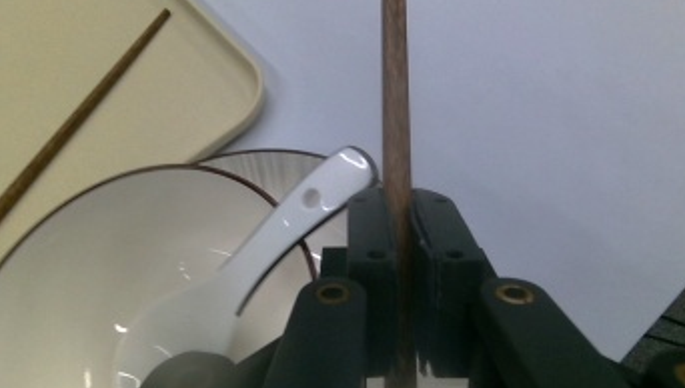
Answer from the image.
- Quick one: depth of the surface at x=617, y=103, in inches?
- Its depth is about 9.1 inches.
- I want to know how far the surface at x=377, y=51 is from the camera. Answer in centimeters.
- I'd say 26.7 centimeters.
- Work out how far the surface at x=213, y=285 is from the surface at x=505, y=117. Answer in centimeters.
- It's about 17.3 centimeters.
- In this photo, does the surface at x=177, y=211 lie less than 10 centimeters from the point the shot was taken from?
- No
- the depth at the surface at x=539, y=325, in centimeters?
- It's 6.2 centimeters away.
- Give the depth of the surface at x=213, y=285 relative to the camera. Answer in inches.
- That's 6.1 inches.
